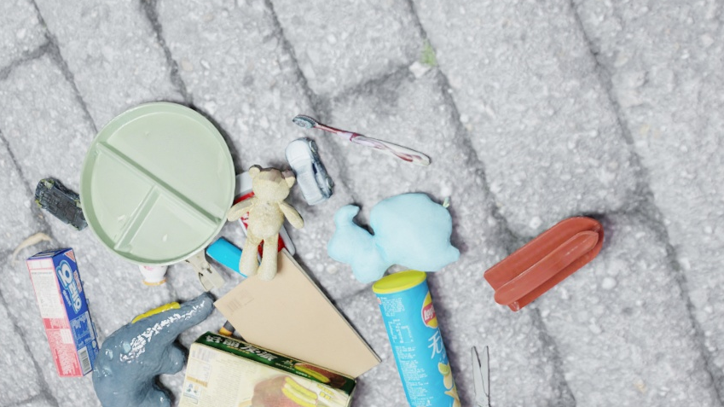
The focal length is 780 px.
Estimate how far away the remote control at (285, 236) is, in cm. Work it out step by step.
Edges: (246, 171), (290, 253)
Real size across the line of sight ≈ 13.0 cm
Apparent size = sqrt((290 - 246)^2 + (253 - 171)^2) = 93 px
Distance = focal length * real size / apparent size = 780 * 13.0 / 93 = 109.0 cm
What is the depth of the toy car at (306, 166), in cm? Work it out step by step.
Edges: (296, 138), (323, 201)
Real size across the line of sight ≈ 9.1 cm
Apparent size = sqrt((323 - 296)^2 + (201 - 138)^2) = 69 px
Distance = focal length * real size / apparent size = 780 * 9.1 / 69 = 102.9 cm
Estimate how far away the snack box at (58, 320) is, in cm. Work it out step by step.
Edges: (47, 250), (82, 376)
Real size across the line of sight ≈ 21.1 cm
Apparent size = sqrt((82 - 47)^2 + (376 - 250)^2) = 131 px
Distance = focal length * real size / apparent size = 780 * 21.1 / 131 = 125.6 cm
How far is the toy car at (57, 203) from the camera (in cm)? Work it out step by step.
Edges: (35, 190), (87, 223)
Real size across the line of sight ≈ 9.5 cm
Apparent size = sqrt((87 - 35)^2 + (223 - 190)^2) = 62 px
Distance = focal length * real size / apparent size = 780 * 9.5 / 62 = 119.5 cm
